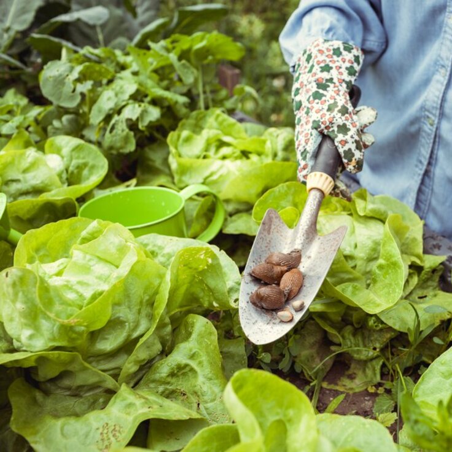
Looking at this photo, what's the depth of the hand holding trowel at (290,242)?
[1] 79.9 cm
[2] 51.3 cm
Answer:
[1] 79.9 cm
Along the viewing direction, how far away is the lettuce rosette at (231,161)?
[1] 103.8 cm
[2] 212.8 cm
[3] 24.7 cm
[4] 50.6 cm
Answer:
[1] 103.8 cm
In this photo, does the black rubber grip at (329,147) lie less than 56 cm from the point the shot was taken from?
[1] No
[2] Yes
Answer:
[1] No
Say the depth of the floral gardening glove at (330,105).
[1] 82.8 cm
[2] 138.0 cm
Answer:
[1] 82.8 cm
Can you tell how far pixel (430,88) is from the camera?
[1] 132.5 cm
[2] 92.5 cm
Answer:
[2] 92.5 cm
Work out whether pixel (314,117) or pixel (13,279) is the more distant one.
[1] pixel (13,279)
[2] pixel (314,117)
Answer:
[2] pixel (314,117)
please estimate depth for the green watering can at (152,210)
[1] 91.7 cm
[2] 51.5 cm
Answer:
[1] 91.7 cm
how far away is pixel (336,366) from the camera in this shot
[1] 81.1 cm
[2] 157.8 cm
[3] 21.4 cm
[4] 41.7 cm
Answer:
[1] 81.1 cm
